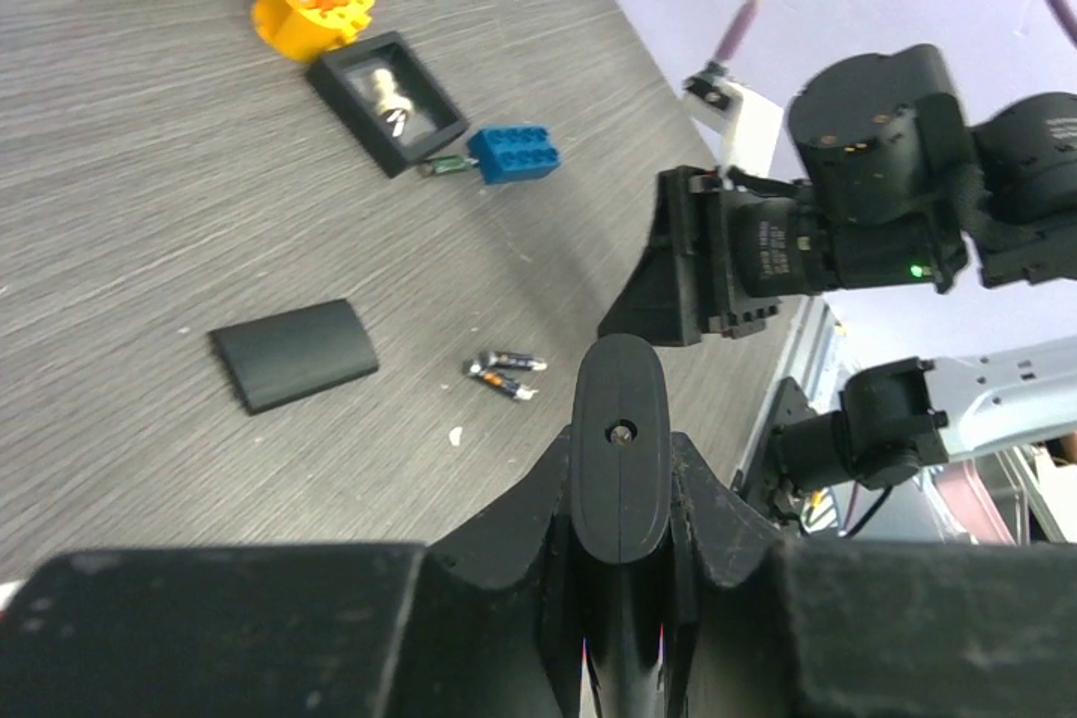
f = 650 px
Do you know how wide the blue brick at (515, 153) is? Report lengths in cm. Tell me briefly.
Answer:
Around 3.8 cm, I'd say.
how wide the thin black cover plate at (295, 352) is? Report lengths in cm. Tell me briefly.
Answer:
Probably around 3.8 cm.
Longest side of the thin black cover plate at (295, 352) — how long? Report lengths in cm. Tell me briefly.
Answer:
It comes to about 6.0 cm.
ok so the blue brick at (515, 153) and the thin black cover plate at (295, 352), which one is further away from the camera in this shot
Tell me briefly.
Answer:
The farther one is the blue brick.
